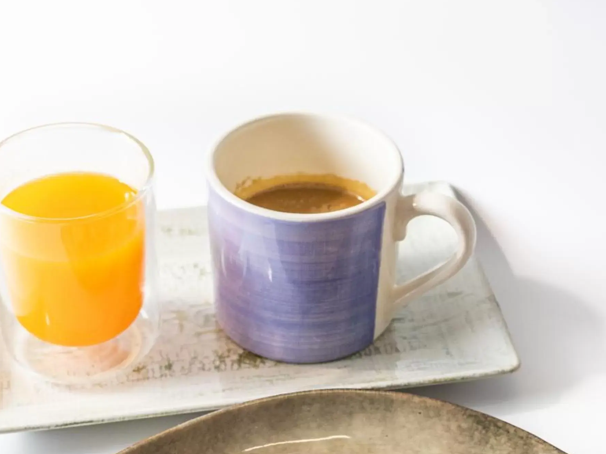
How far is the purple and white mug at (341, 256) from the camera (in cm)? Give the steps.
Endpoints: (209, 238), (476, 238)
Real size ≈ 12.5 cm
Size in the image = 476 − 209 = 267 px
Focal length ≈ 1820 px
Depth = focal length × real size ÷ size in the image = 1820 × 12.5 ÷ 267 = 85.2 cm
